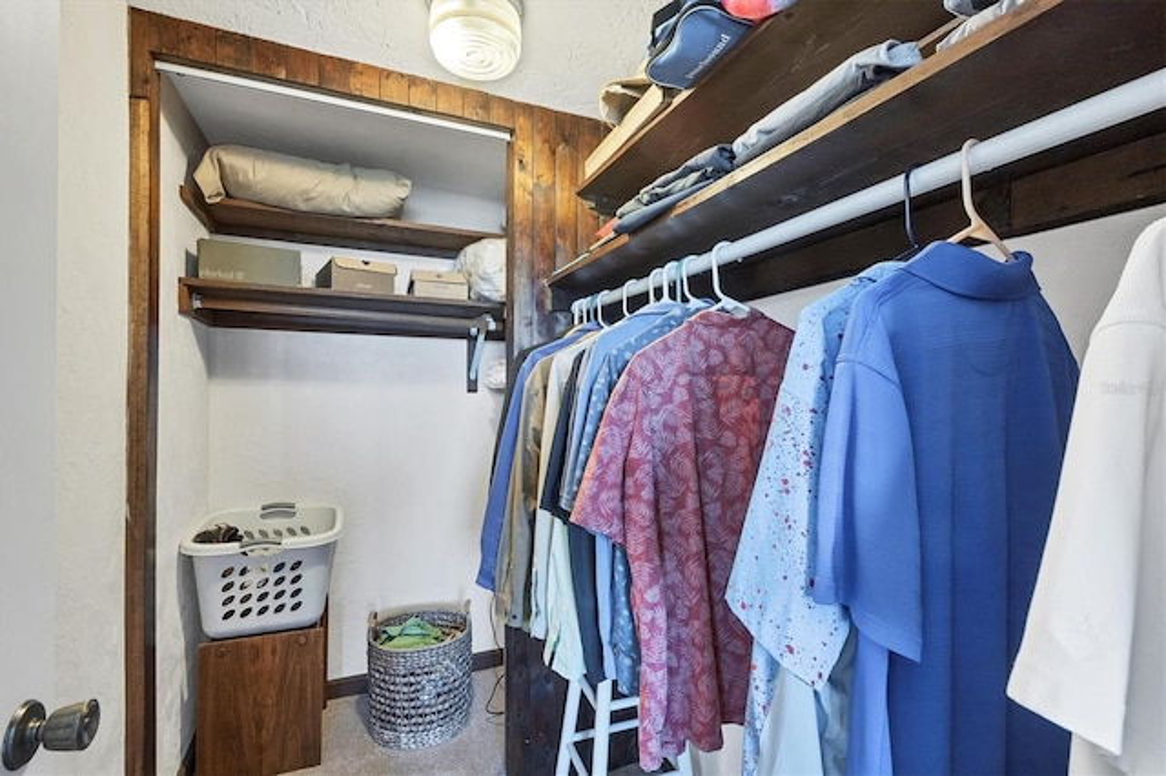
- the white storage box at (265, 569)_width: 0.47 m
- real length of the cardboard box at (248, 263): 0.28 m
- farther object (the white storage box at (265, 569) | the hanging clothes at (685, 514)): the white storage box
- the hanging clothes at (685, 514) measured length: 0.69 m
